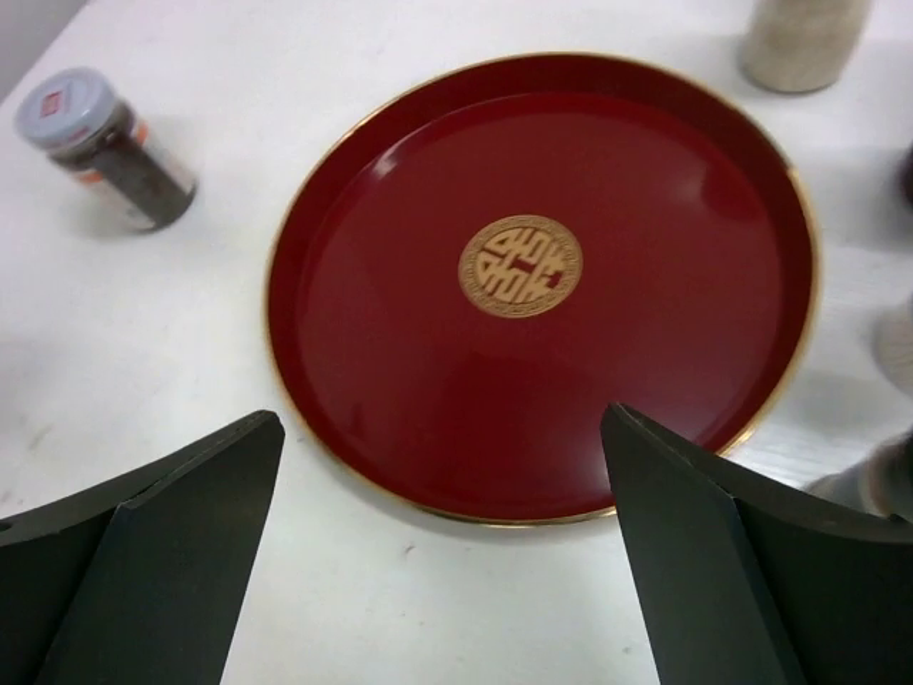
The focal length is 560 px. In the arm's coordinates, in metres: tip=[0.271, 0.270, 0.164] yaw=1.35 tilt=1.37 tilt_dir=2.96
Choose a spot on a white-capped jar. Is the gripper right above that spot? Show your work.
White-capped jar: at (74, 117)
Spot straight below the gripper: (509, 515)
Gap right in the picture ≈ -0.237 m
Gap up in the picture ≈ 0.229 m
Picture right, in the arm's axes = (cos(yaw), sin(yaw)) = (cos(1.35), sin(1.35)) = (0.219, 0.976)
Picture up, in the arm's axes = (-sin(yaw), cos(yaw)) = (-0.976, 0.219)
Move = gap right × picture right + gap up × picture up = -0.237 × (0.219, 0.976) + 0.229 × (-0.976, 0.219) = (-0.275, -0.181) m
New position = tip + move = (0.271, 0.270) + (-0.275, -0.181) = (-0.004, 0.089) m
Distance to move = √((-0.275)² + (-0.181)²) = 0.329 m
Lined up (within 0.02 m)? 0.329 ≥ 0.02, so no
